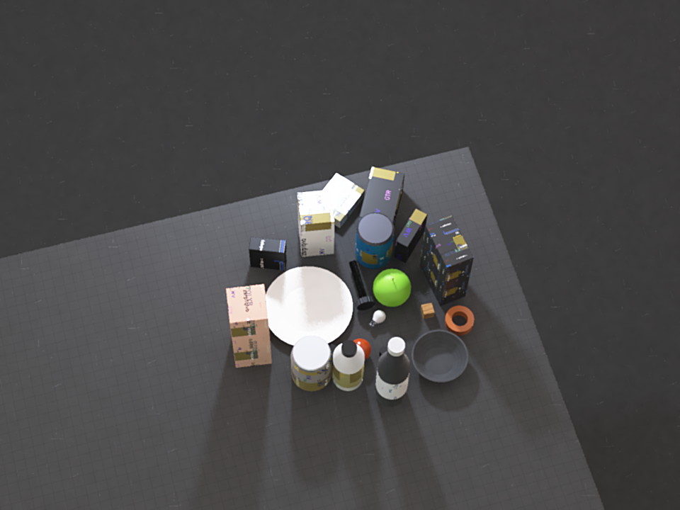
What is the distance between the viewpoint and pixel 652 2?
13.686ft

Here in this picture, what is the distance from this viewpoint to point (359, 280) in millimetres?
2806

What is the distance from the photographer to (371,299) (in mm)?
2778

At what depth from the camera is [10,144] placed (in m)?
3.923

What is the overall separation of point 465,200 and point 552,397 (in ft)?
1.502

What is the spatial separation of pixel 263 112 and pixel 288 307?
1289mm

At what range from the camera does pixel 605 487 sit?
3.500 meters

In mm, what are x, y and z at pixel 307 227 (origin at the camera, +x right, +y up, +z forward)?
(-62, 54, 2743)

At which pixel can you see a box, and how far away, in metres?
(316,223), 2.735 metres

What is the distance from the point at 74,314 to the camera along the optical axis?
2792mm

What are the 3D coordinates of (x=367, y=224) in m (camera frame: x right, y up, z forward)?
(0.055, 0.060, 2.766)

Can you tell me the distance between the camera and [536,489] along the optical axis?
8.670ft

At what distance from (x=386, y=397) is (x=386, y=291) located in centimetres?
21.4

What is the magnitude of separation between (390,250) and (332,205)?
0.539ft

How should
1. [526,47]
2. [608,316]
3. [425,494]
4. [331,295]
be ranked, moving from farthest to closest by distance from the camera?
1. [526,47]
2. [608,316]
3. [331,295]
4. [425,494]

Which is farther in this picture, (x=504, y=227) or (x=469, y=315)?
(x=504, y=227)

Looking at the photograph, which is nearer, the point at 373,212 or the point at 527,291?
the point at 373,212

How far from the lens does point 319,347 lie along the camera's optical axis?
8.699 ft
